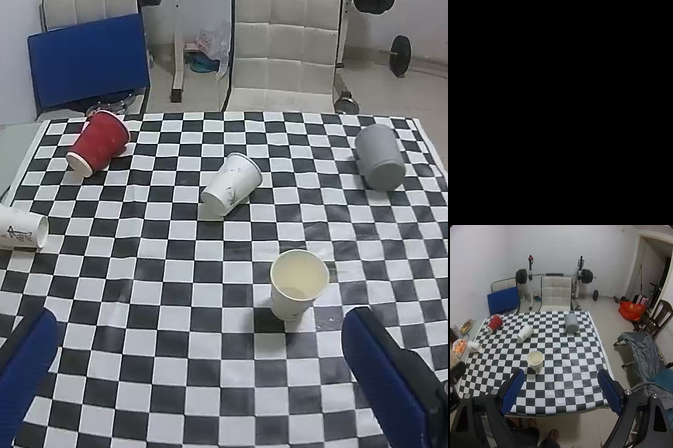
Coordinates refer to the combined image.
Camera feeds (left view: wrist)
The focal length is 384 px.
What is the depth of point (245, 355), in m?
0.48
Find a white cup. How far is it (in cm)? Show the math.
Location: (230, 186)
Endpoints: (207, 206), (252, 161)
Size in pixels = √((252 − 207)² + (206 − 161)²) = 64 px
Real size ≈ 10.5 cm
Depth = focal length × real size / size in pixels = 384 × 10.5 / 64 = 63.0 cm
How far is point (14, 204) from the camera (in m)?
0.67
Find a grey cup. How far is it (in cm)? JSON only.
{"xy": [379, 158], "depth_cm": 62.5}
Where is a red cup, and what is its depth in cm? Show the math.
Location: (97, 142)
Endpoints: (80, 178), (116, 116)
Size in pixels = √((116 − 80)² + (178 − 116)²) = 72 px
Real size ≈ 13.5 cm
Depth = focal length × real size / size in pixels = 384 × 13.5 / 72 = 72.0 cm
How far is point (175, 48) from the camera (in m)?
2.29
